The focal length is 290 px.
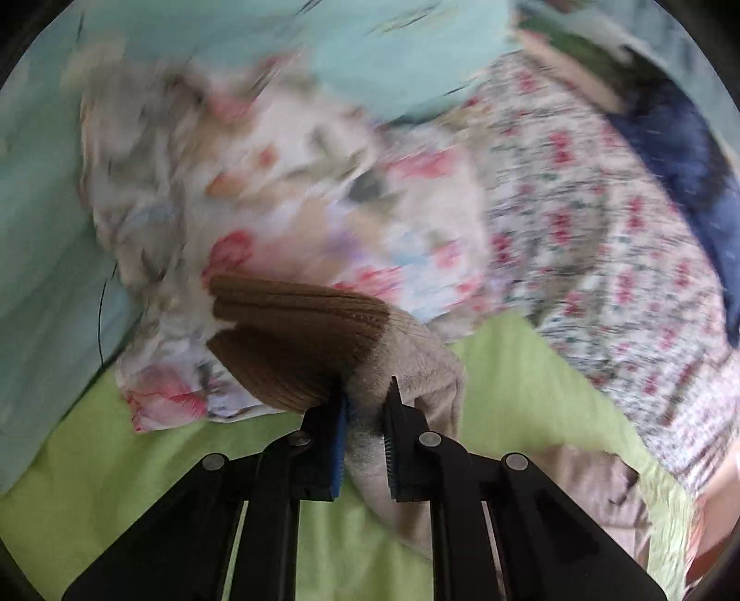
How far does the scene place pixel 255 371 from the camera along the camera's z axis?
0.336 feet

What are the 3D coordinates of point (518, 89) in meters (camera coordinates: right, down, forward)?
(0.209, -0.299, 0.257)

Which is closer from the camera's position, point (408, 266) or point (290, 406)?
point (290, 406)

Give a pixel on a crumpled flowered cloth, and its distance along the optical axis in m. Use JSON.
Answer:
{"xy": [287, 194], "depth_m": 0.130}

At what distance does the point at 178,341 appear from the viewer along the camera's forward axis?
0.14 m

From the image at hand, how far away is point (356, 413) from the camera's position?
10.4 centimetres

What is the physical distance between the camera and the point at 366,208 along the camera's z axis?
0.553 ft

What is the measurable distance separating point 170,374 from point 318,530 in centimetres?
13.5

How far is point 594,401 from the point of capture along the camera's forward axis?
340mm

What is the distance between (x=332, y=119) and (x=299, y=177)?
4.4cm

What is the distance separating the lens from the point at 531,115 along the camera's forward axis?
0.869ft

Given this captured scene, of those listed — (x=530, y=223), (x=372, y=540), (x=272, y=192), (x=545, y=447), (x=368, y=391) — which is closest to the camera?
(x=368, y=391)

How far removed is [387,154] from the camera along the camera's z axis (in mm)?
214

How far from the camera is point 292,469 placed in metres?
0.06

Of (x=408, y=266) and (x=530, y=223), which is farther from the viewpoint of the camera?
(x=530, y=223)

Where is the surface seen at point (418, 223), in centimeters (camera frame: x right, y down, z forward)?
(4.3, -6.8, 21.5)

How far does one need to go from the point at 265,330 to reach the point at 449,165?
251 millimetres

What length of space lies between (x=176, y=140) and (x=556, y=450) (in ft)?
1.39
